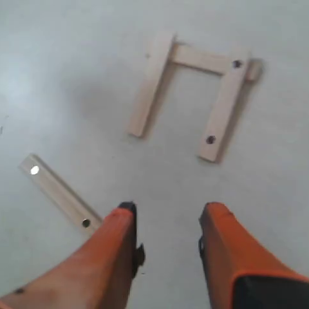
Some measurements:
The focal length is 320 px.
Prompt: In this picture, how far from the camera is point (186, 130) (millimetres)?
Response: 294 millimeters

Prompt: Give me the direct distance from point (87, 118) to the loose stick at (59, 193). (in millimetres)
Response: 78 millimeters

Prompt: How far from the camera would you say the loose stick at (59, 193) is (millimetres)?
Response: 311 millimeters

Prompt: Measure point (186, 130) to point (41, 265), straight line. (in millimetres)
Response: 183 millimeters

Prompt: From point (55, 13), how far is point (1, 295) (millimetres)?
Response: 294 millimeters

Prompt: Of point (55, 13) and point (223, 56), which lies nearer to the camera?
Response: Point (223, 56)

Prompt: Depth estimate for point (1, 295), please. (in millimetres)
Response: 312 millimeters

